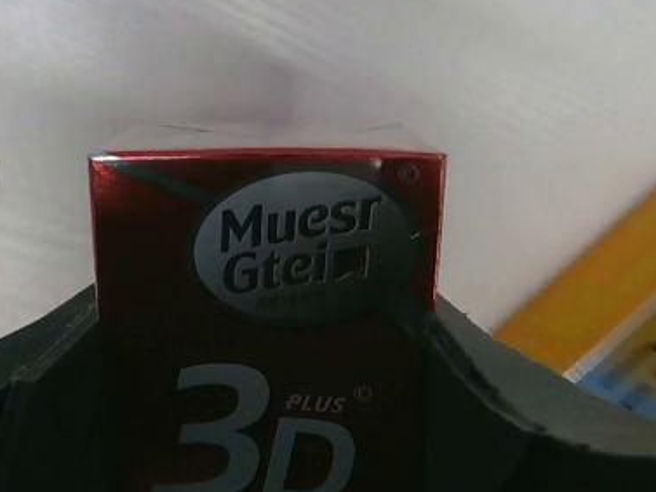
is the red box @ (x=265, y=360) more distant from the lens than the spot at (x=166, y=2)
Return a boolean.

False

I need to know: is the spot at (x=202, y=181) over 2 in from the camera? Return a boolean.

True

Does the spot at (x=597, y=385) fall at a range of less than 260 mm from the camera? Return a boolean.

True

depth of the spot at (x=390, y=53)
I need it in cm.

19.8 cm

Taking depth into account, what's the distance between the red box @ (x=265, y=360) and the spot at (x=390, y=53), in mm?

116 mm

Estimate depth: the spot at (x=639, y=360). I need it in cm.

21.0 cm

